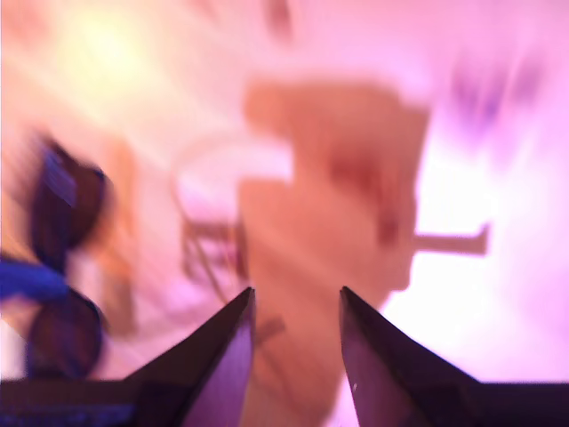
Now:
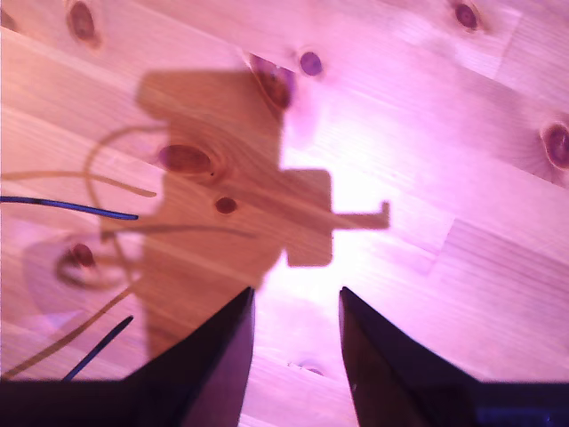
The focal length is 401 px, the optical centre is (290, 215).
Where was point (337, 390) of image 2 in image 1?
out of view
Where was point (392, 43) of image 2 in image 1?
out of view
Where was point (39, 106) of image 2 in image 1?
[223, 101]
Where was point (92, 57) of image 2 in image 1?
[284, 59]
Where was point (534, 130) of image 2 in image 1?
out of view
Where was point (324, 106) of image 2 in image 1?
[529, 143]
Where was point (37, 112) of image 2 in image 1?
[220, 107]
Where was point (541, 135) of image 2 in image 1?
out of view
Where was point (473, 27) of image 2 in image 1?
out of view
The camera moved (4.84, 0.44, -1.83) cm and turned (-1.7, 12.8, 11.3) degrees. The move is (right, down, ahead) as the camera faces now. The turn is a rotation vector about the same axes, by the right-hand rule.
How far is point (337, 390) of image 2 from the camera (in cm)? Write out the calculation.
Same point in image 1: out of view, so can't triangulate
Depth ≈ 28.9 cm
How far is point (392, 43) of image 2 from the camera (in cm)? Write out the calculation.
Same point in image 1: out of view, so can't triangulate
Depth ≈ 26.7 cm
